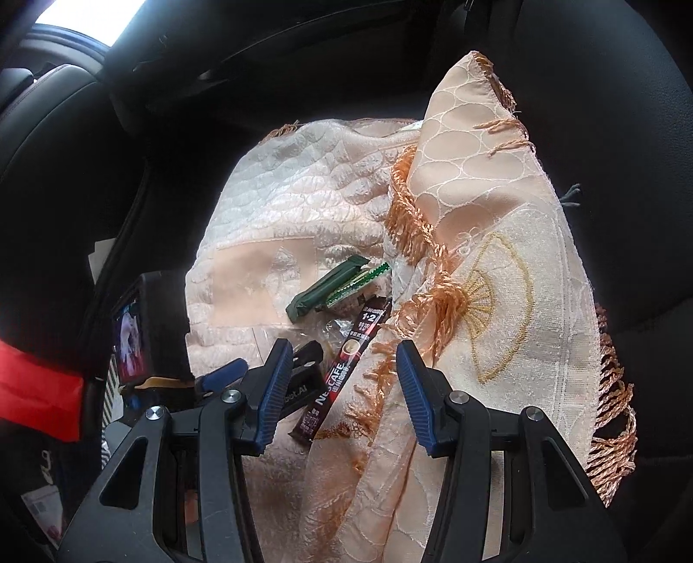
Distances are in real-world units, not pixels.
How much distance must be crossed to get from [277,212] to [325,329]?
156 mm

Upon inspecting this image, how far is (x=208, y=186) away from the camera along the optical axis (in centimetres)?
65.4

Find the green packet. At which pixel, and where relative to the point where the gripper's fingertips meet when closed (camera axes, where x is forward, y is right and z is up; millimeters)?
(325, 290), offset (121, -18, 29)

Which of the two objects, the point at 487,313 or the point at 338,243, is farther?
the point at 338,243

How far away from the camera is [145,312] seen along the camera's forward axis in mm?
104

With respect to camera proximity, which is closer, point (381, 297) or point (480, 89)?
point (480, 89)

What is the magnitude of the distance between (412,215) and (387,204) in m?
0.110

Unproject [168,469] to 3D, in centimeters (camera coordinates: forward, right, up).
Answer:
(4.9, -5.0, -5.3)

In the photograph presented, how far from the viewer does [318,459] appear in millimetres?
160

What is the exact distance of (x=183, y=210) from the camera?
0.569 m

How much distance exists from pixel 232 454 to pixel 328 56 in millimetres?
495

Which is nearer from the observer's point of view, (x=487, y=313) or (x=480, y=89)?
(x=487, y=313)

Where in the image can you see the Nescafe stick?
(342, 373)

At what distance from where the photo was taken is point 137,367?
102 millimetres

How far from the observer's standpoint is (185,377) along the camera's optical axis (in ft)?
0.367

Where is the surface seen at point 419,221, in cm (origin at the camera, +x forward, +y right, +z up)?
(17.0, 5.1, 4.1)

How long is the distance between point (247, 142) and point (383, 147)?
40.1 centimetres

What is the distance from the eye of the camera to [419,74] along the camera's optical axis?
0.338 m

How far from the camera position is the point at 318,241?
295mm
